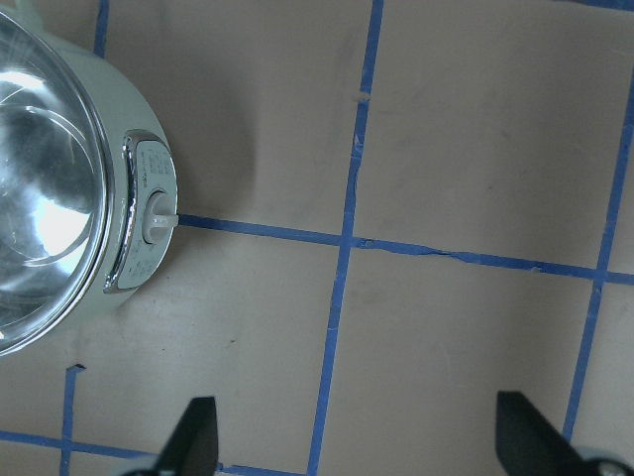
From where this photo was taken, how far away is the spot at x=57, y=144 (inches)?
about 14.5 inches

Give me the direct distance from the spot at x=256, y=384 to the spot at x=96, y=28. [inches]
about 14.0 inches

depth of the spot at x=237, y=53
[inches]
about 16.0 inches

